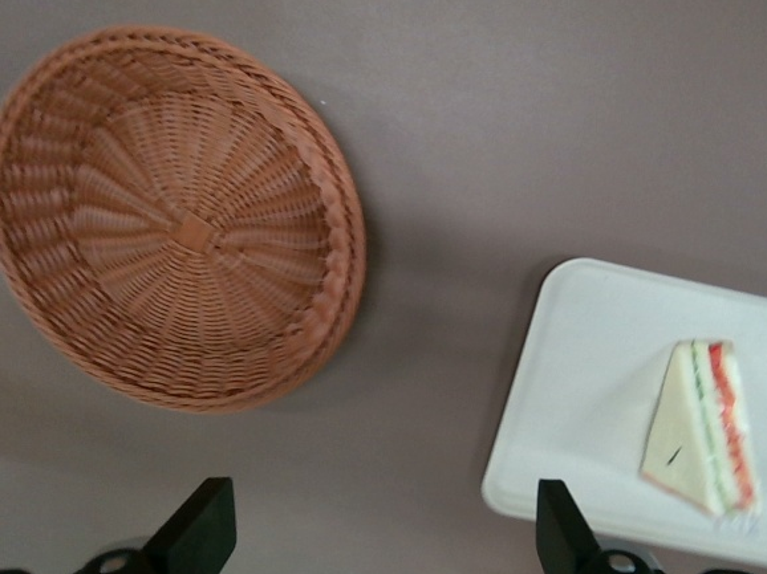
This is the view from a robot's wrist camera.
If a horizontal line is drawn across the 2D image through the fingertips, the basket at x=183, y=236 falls above it.
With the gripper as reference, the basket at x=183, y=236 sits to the left.
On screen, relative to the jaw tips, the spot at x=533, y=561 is lower.
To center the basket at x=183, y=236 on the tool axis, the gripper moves 0.19 meters left and 0.08 meters up.
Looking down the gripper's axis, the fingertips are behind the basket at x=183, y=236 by 0.28 meters.
